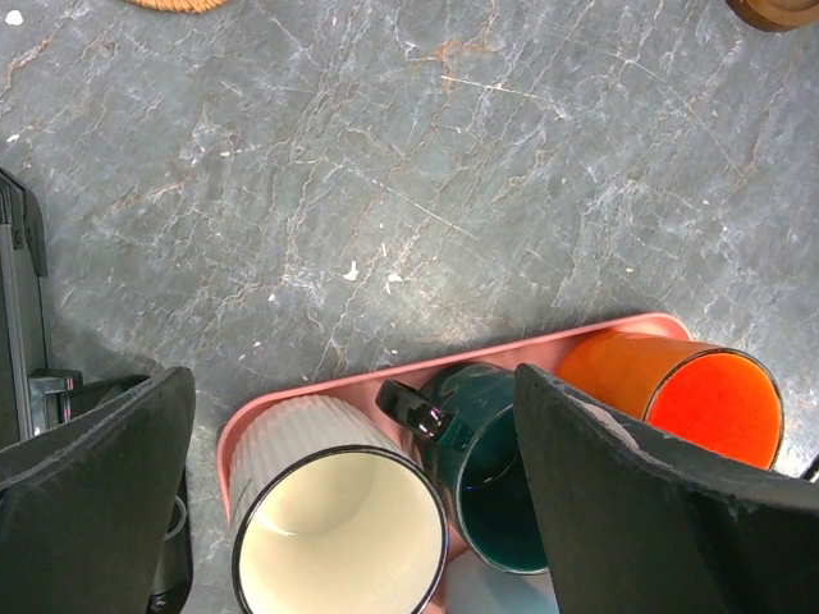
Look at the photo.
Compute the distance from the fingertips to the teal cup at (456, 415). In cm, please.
Around 12.8cm.
